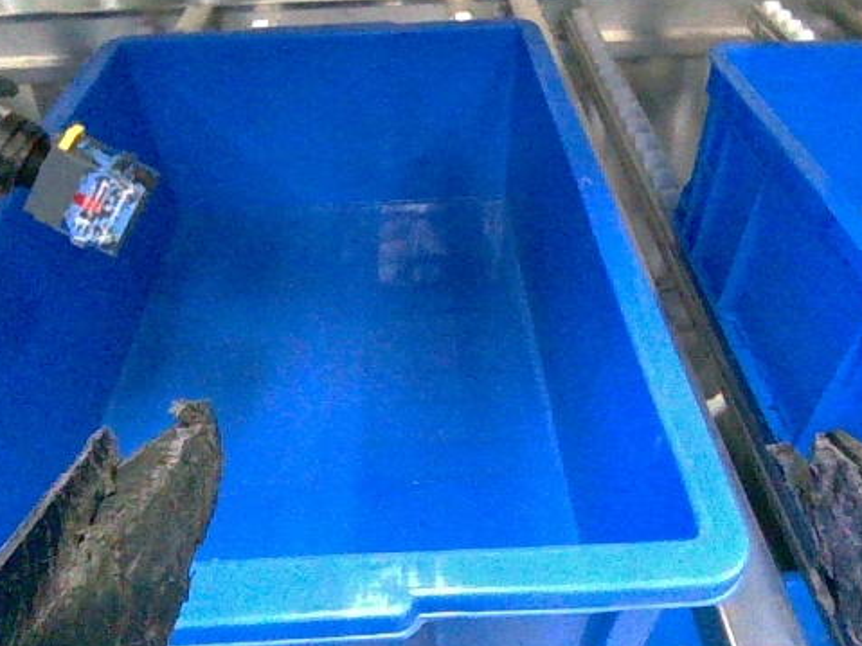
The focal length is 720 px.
Determine whether the blue box at pixel (x=466, y=574) is within 10 cm of the end-effector fingertips. (yes/no)
Answer:
no
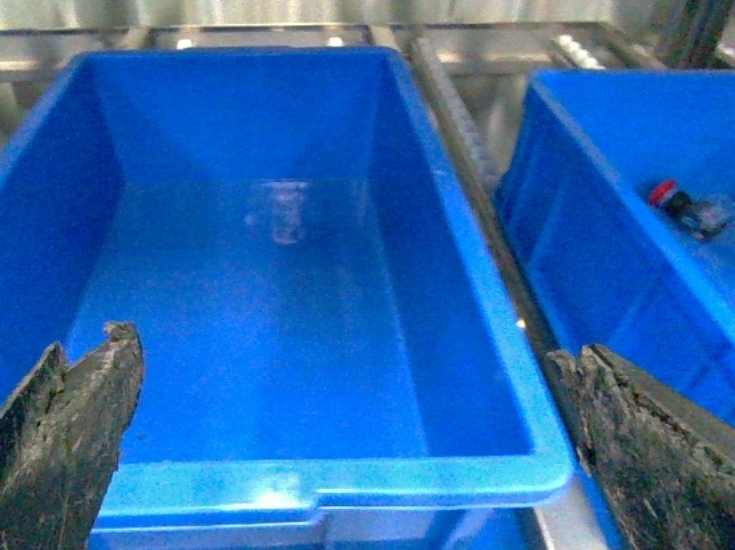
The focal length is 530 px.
Determine whether the box at pixel (x=323, y=489) is within 30 cm of the end-effector fingertips. (yes/no)
Answer:
yes
